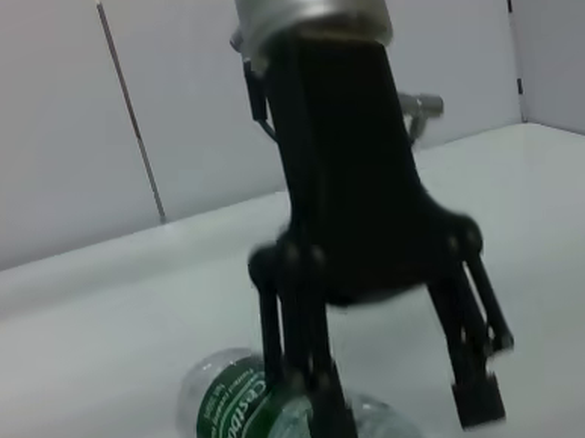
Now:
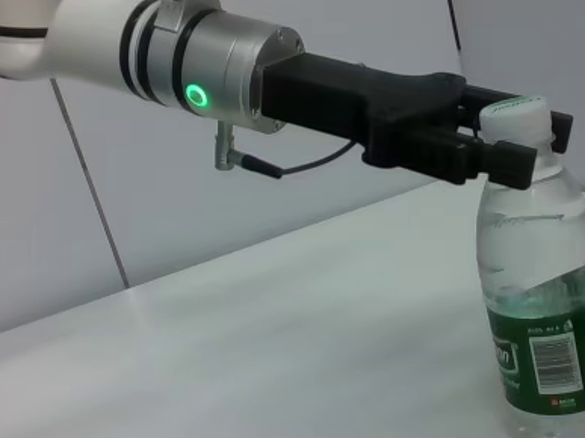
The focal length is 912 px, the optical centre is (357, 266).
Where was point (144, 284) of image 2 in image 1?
[183, 220]
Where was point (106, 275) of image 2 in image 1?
[142, 210]
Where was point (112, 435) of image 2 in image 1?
[152, 356]
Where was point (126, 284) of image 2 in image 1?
[163, 219]
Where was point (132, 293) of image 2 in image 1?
[170, 229]
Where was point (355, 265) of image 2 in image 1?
hidden
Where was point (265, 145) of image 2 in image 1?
hidden
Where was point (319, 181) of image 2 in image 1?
hidden
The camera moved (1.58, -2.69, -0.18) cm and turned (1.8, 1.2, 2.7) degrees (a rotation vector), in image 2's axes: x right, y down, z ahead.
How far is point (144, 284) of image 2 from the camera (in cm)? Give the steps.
Same point in image 1: (183, 220)
Lens distortion: small
With the camera's turn undone = (183, 220) rotated by (-1.8, -1.2, -2.7) degrees = (162, 257)
Shift in y = 257 − 284 = -27 px
Pixels from centre = 257 − 266 = -9 px
Depth = (focal length × move down − pixels from centre × move ahead) ÷ shift = (912 × (-2.69) − (-9) × (-0.18)) ÷ (-27) = (-2453.28 − 1.62) ÷ (-27) = -2454.9 ÷ (-27) = 90.9 cm
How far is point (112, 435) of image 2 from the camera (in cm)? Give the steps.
Same point in image 1: (152, 356)
Lens distortion: small
With the camera's turn undone = (152, 356) rotated by (-1.8, -1.2, -2.7) degrees = (136, 396)
Shift in y = 396 − 435 = -39 px
Pixels from centre = 396 − 266 = 130 px
Depth = (focal length × move down − pixels from centre × move ahead) ÷ shift = (912 × (-2.69) − 130 × (-0.18)) ÷ (-39) = (-2453.28 − (-23.4)) ÷ (-39) = -2429.88 ÷ (-39) = 62.3 cm
